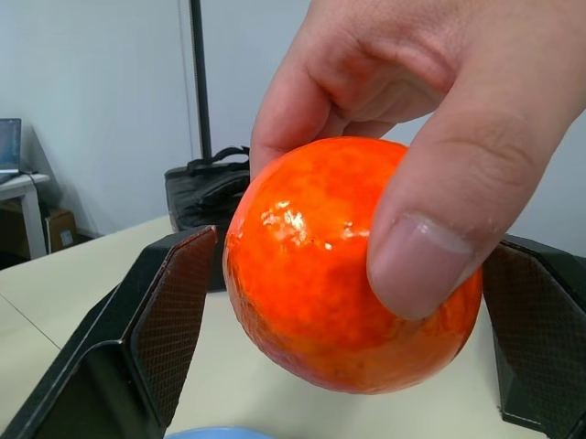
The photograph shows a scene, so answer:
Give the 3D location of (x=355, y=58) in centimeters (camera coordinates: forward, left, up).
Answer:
(10.8, -2.0, 4.8)

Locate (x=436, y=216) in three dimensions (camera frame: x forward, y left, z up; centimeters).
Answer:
(6.3, -2.6, 0.1)

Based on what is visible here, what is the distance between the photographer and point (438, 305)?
67 millimetres

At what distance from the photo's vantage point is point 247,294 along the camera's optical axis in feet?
0.279

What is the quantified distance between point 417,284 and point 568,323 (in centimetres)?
2.8

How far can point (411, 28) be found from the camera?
0.090 m

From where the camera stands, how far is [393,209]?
0.066 meters

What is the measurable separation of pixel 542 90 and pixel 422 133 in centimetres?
2.3

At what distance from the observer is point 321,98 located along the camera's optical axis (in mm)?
124

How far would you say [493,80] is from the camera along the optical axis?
0.069m

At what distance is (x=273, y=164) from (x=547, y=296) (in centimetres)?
7.0

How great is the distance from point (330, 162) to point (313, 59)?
46mm

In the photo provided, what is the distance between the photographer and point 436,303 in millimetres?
66

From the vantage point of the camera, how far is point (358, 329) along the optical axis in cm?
7.3

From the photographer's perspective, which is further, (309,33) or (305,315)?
(309,33)

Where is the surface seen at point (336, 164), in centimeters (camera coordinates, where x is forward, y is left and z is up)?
(8.6, -1.1, 1.3)

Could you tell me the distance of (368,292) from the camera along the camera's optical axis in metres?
0.073

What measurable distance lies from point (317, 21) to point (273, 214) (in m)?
0.067

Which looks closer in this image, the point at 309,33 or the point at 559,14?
the point at 559,14
